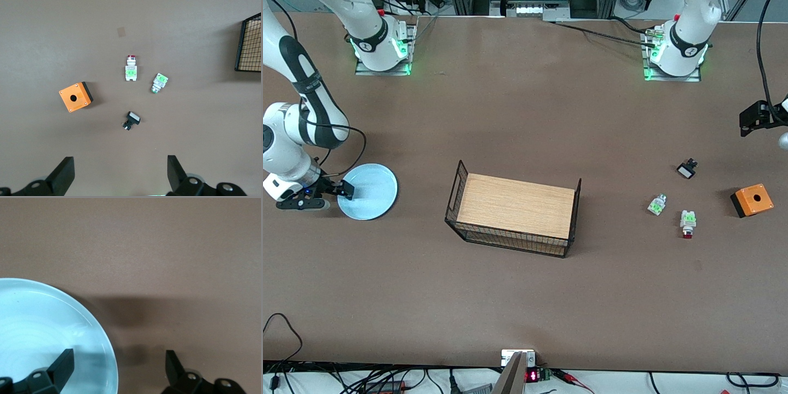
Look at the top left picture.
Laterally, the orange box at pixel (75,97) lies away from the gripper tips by 173 mm to the left.
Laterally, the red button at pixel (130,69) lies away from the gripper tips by 7 mm to the right.
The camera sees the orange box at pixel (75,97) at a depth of 515 mm.
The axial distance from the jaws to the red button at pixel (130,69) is 361 mm.
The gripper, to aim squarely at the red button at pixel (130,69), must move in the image up.
